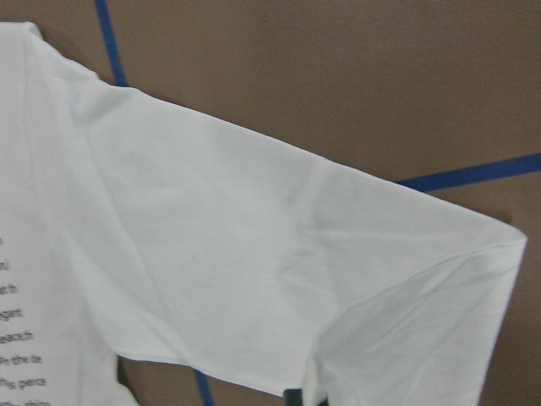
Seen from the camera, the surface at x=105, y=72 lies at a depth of 29.6 centimetres.
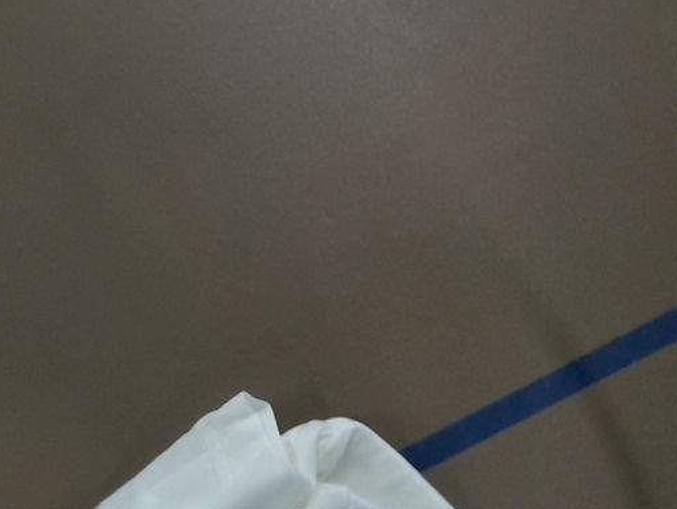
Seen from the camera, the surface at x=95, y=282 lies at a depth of 23.7 centimetres.
